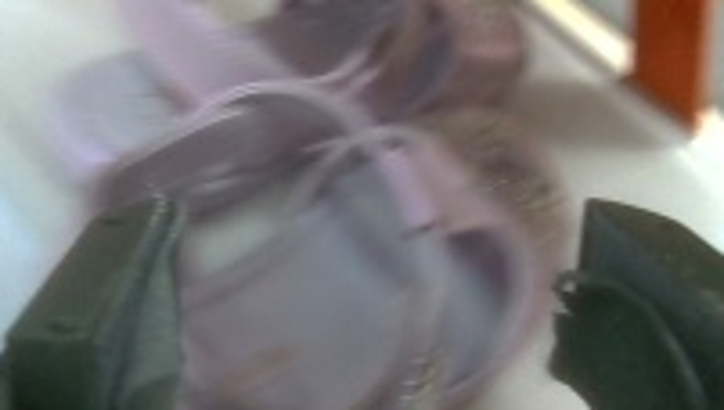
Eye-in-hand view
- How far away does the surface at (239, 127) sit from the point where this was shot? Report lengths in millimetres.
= 163
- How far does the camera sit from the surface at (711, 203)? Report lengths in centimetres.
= 31.4
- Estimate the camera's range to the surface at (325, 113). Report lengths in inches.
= 6.5
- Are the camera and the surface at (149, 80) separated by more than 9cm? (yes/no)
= Yes.
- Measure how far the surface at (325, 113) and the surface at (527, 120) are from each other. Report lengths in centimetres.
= 15.5
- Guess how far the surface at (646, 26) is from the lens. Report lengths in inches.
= 13.2
